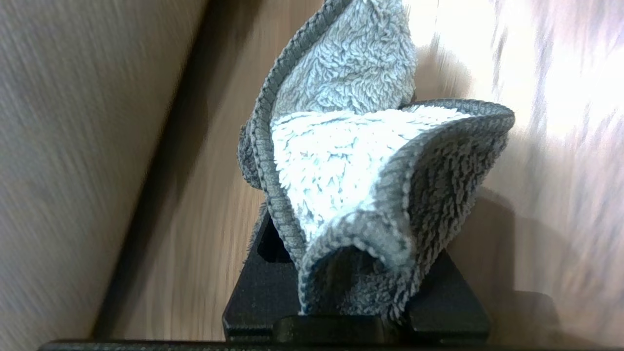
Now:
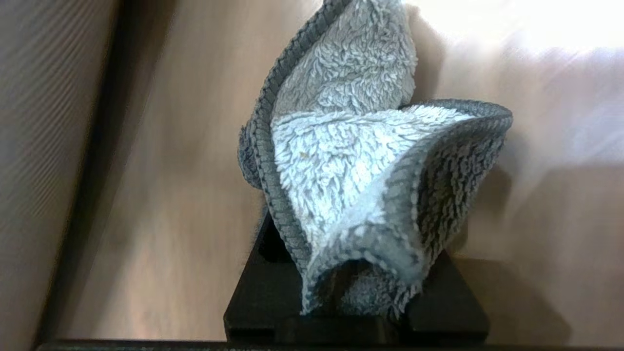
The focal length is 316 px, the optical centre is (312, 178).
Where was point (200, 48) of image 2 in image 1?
[222, 200]
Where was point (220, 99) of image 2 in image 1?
[233, 245]
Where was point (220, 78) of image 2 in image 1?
[235, 227]
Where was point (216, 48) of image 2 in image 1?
[234, 203]
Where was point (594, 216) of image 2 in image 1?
out of view
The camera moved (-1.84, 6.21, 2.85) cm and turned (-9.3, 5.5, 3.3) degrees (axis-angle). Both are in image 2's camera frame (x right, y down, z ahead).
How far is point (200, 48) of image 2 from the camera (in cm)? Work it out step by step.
Match in image 1: (222, 200)
Lens distortion: small
With the camera's turn undone = (222, 200) rotated by (9.3, -5.5, -3.3) degrees = (188, 155)
Parallax in y = 155 - 48 = 107 px
Pixels from centre = 155 - 178 = -23 px
Depth = (focal length * move down - pixels from centre * move ahead) / parallax = (316 * 6.21 - (-23) * 2.85) / 107 = (1962.36 - (-65.55)) / 107 = 2027.91 / 107 = 19.0 cm
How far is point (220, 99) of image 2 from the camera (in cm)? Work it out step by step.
Match in image 1: (233, 245)
Lens distortion: small
With the camera's turn undone = (233, 245) rotated by (9.3, -5.5, -3.3) degrees = (205, 199)
Parallax in y = 199 - 99 = 100 px
Pixels from centre = 199 - 178 = 21 px
Depth = (focal length * move down - pixels from centre * move ahead) / parallax = (316 * 6.21 - 21 * 2.85) / 100 = (1962.36 - 59.85) / 100 = 1902.51 / 100 = 19.0 cm
